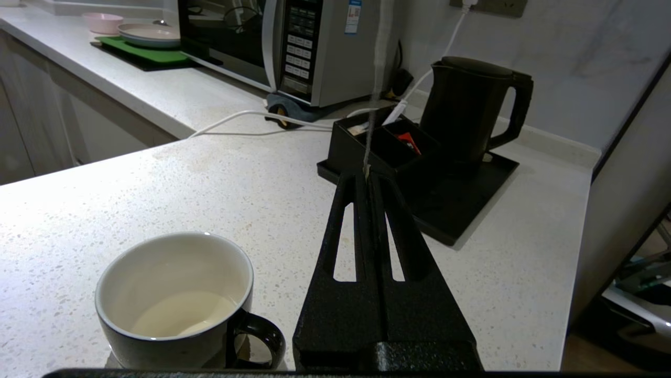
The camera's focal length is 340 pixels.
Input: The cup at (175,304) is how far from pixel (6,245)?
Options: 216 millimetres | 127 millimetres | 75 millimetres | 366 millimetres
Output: 216 millimetres
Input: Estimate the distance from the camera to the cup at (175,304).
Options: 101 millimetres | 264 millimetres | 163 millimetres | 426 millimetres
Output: 264 millimetres
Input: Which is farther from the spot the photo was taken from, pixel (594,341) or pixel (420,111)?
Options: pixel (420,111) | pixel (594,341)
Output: pixel (594,341)
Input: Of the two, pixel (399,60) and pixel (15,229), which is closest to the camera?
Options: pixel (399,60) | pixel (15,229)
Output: pixel (15,229)
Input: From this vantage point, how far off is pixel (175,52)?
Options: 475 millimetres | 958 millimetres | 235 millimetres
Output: 958 millimetres
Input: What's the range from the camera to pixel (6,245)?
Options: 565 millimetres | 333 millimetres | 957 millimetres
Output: 333 millimetres
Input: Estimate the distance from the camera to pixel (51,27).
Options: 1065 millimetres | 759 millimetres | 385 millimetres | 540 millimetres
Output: 1065 millimetres
